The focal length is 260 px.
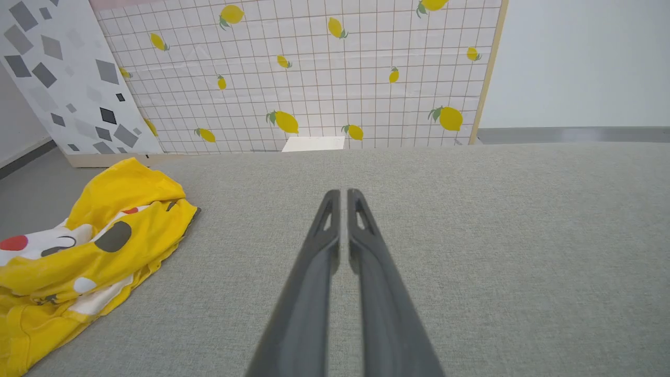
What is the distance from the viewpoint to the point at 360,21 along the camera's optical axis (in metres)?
0.74

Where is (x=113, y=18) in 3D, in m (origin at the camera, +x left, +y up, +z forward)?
(0.706, 0.511, 0.780)

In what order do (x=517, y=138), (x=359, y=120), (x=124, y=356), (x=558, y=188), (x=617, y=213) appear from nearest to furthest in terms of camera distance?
1. (x=124, y=356)
2. (x=617, y=213)
3. (x=558, y=188)
4. (x=359, y=120)
5. (x=517, y=138)

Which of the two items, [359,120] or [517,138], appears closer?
[359,120]

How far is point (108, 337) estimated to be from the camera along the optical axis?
0.683 feet

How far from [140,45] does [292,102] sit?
532mm

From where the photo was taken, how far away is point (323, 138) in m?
0.97

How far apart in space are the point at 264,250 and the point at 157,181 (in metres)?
0.17

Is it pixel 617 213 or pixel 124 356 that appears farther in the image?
pixel 617 213

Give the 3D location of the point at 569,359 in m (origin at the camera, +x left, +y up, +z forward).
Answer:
(-0.170, -0.131, 0.172)

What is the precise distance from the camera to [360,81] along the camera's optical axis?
0.84m

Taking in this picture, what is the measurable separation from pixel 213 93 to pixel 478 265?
959 mm

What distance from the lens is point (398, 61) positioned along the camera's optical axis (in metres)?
0.80

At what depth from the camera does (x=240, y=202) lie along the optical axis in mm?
338

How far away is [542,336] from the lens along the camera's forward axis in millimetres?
185

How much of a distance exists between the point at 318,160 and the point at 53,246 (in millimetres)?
319

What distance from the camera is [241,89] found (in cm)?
89.2

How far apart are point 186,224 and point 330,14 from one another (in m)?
0.71

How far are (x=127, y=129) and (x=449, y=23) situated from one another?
123.6cm

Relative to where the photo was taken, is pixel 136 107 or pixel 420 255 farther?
pixel 136 107

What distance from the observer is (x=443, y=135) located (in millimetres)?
930

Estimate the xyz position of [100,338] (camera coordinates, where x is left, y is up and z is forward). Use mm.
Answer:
(203, -140, 208)

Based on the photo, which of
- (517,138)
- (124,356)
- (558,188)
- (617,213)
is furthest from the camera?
(517,138)
